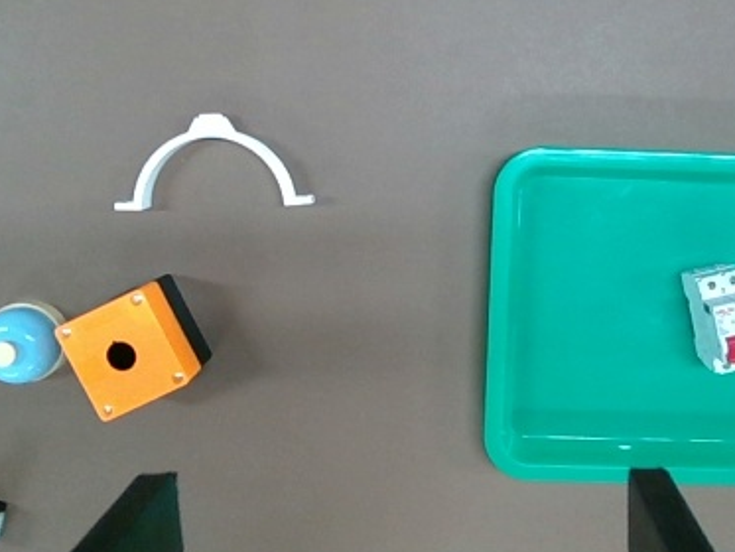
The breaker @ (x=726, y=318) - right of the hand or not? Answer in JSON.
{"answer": true}
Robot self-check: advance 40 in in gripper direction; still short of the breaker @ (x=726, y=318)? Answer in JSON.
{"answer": false}
